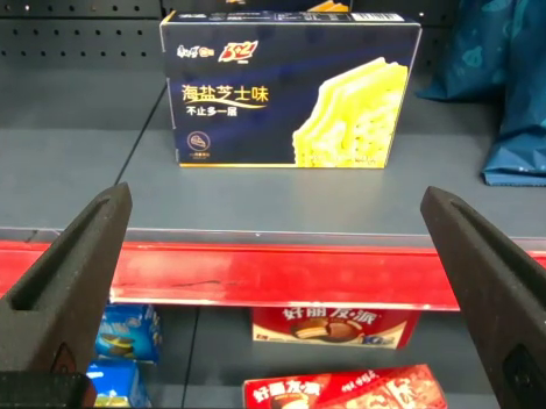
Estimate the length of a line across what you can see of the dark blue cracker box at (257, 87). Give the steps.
Physical size ≈ 16.6 cm
Edge pixels: (168, 87), (406, 87)
Apparent size = 406 − 168 = 238 px
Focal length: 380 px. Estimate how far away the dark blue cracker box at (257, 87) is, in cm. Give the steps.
Distance from the camera = focal length × physical size ÷ apparent size = 380 × 16.6 ÷ 238 = 26.5 cm
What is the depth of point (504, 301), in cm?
8.4
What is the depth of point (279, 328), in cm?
62.0
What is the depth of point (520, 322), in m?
0.08
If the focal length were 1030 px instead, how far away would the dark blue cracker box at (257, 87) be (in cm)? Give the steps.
Distance from the camera = focal length × physical size ÷ apparent size = 1030 × 16.6 ÷ 238 = 71.8 cm
